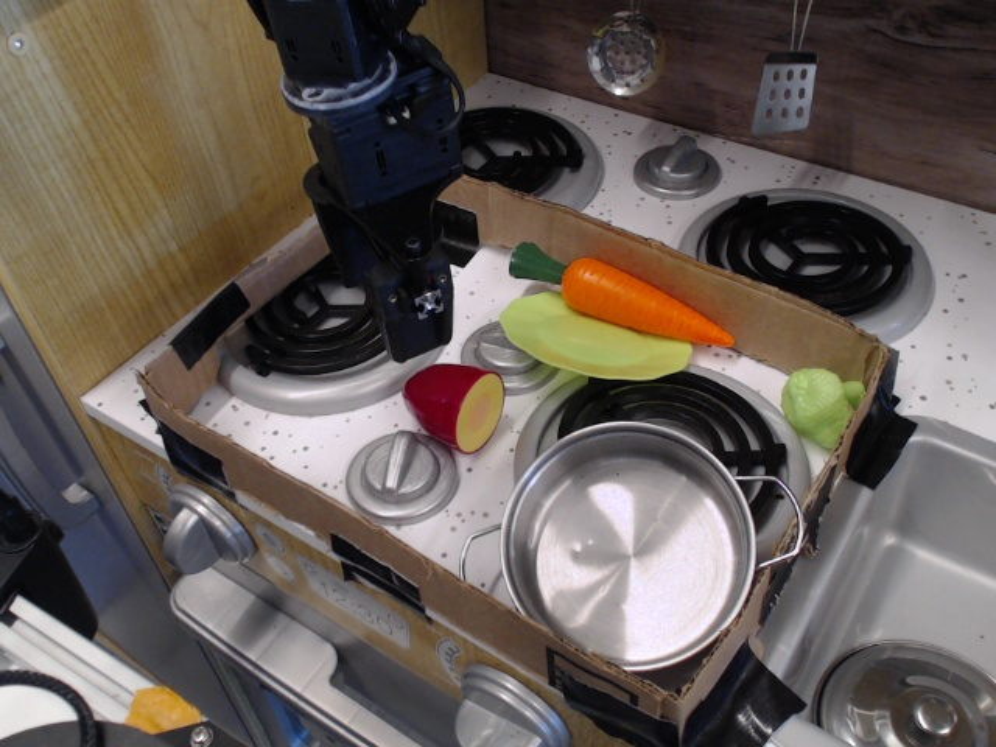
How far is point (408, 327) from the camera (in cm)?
36.3
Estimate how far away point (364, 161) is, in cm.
32.7
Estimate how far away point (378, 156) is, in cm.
32.9
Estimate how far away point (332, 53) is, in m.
0.30
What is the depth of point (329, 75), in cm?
30.6
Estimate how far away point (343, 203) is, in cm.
34.2
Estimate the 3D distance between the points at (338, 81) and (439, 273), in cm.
7.4
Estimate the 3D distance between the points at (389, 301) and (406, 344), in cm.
3.4
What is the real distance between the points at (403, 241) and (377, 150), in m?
0.03
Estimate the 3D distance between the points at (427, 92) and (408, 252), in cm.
5.5
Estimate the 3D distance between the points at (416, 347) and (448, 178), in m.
0.07
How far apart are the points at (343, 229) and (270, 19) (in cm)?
10.2
